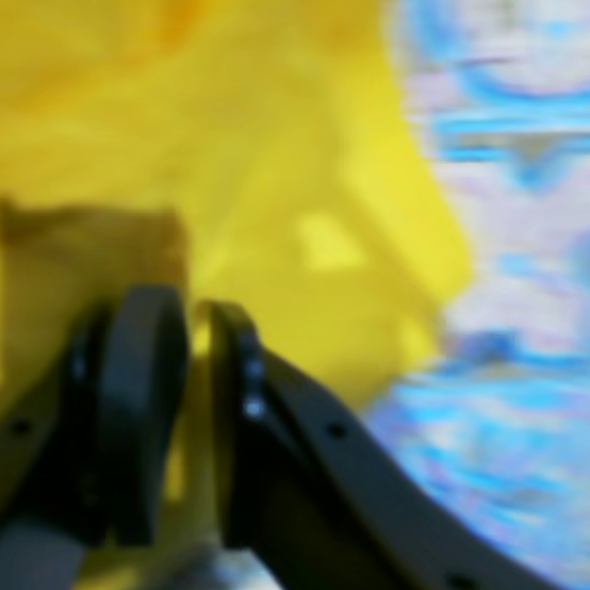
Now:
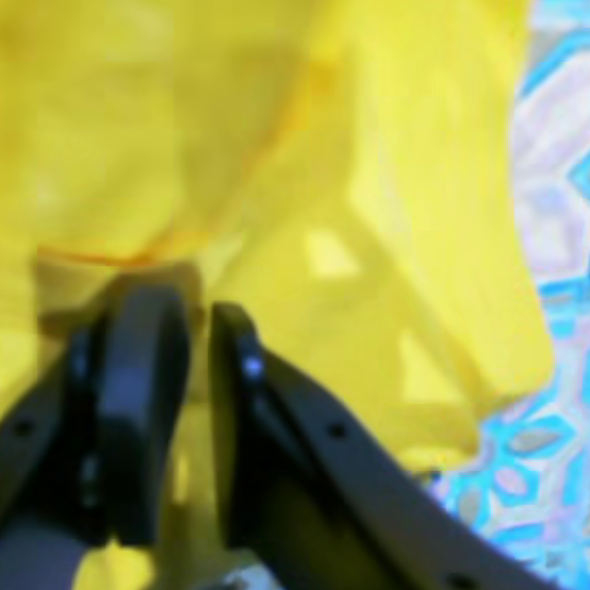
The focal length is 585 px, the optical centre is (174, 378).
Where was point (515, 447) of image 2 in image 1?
[499, 499]
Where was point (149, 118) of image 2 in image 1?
[209, 185]
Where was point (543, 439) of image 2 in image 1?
[525, 494]
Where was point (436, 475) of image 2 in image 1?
hidden
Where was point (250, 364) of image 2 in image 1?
on the gripper
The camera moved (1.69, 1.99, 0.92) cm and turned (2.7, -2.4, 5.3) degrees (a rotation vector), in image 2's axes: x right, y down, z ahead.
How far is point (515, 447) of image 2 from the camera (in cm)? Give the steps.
Same point in image 1: (499, 499)
Lens distortion: small
With the camera's turn undone = (499, 499) rotated by (-2.7, 2.4, -5.3) degrees = (547, 499)
Parallax in y = 499 - 447 = 52 px
Pixels from centre = 499 - 378 = 121 px
Depth = (focal length · move down - pixels from centre · move ahead) / parallax = (585 · 1.99 - 121 · 0.92) / 52 = (1164.15 - 111.32) / 52 = 1052.83 / 52 = 20.2 cm
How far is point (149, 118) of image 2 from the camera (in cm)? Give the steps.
Same point in image 1: (209, 185)
Lens distortion: small
With the camera's turn undone = (209, 185) rotated by (-2.7, 2.4, -5.3) degrees = (216, 211)
Parallax in y = 211 - 118 = 93 px
Pixels from centre = 211 - 378 = -167 px
Depth = (focal length · move down - pixels from centre · move ahead) / parallax = (585 · 1.99 - (-167) · 0.92) / 93 = (1164.15 - (-153.64)) / 93 = 1317.79 / 93 = 14.2 cm
